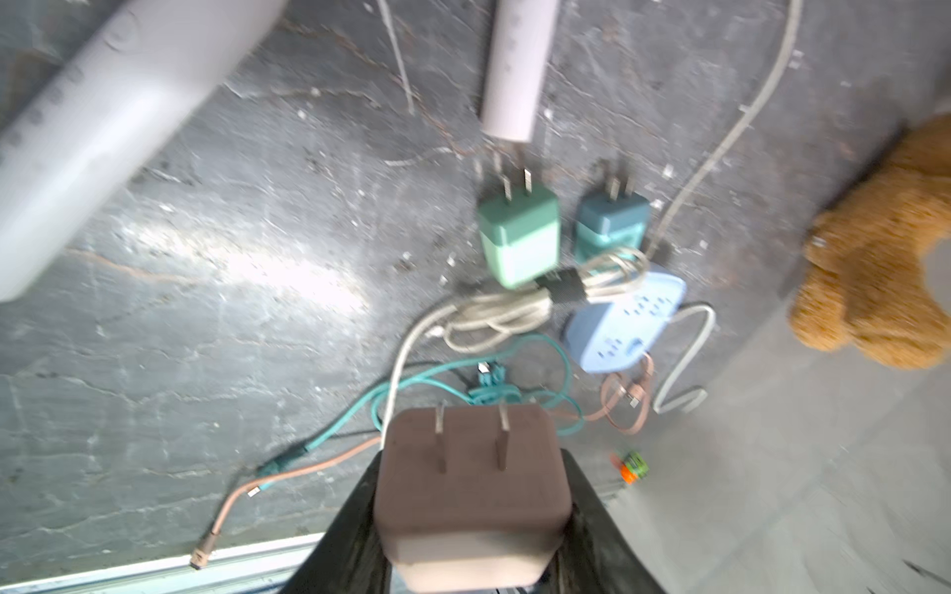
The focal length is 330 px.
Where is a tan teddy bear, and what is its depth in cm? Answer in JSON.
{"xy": [863, 302], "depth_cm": 37.0}
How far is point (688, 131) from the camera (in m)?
0.24
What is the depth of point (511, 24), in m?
0.14
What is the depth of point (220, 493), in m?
0.21
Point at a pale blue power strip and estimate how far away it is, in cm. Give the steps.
Position in the image: (612, 332)
Edge pixels: (574, 358), (685, 288)
Size in the image = √((685 - 574)² + (358 - 288)²) = 131 px
Physical size ≈ 11.6 cm
Distance = focal length × physical size / size in the image = 330 × 11.6 / 131 = 29.2 cm
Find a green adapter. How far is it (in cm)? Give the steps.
Position in the image: (520, 221)
Edge pixels: (513, 189), (531, 280)
Size in the image = √((531 - 513)² + (280 - 189)²) = 93 px
Physical size ≈ 5.0 cm
Distance = focal length × physical size / size in the image = 330 × 5.0 / 93 = 17.7 cm
